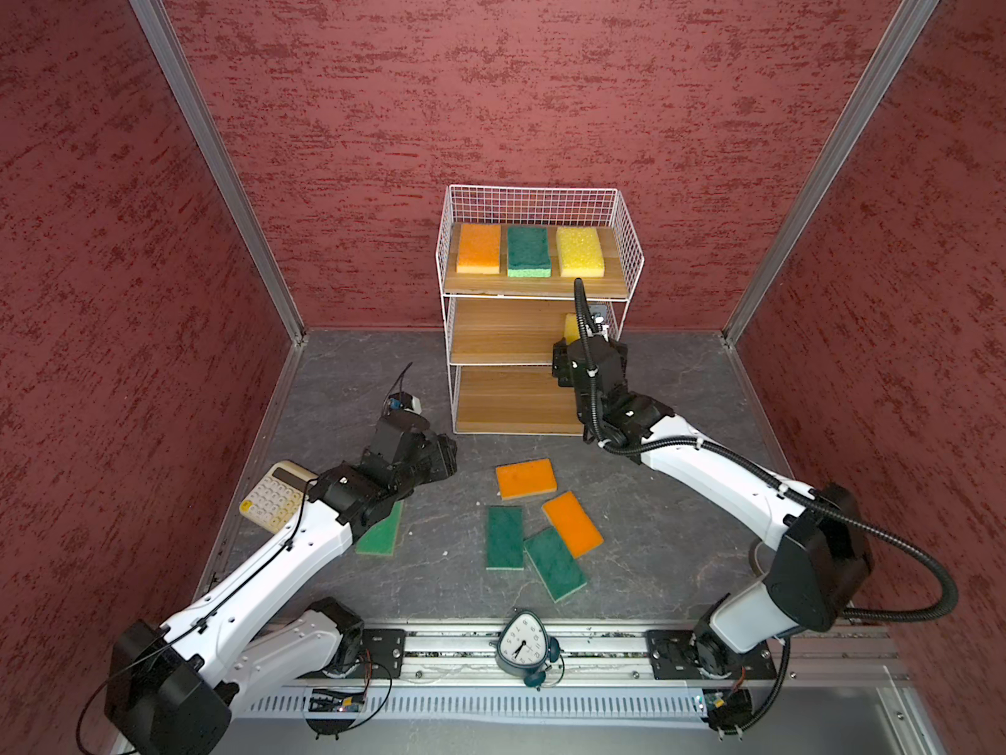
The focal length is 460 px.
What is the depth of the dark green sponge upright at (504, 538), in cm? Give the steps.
Physical span ≈ 11.7 cm
Edges: (504, 506), (504, 570)
Span in the image = 570 − 506 = 64 px
Distance from the camera = focal length × physical span ÷ span in the image = 460 × 11.7 ÷ 64 = 84.1 cm
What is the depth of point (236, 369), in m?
0.996
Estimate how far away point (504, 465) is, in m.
0.964
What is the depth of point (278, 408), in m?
1.118
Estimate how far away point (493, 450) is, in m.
1.010
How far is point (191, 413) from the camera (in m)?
0.850
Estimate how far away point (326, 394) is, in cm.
111.2
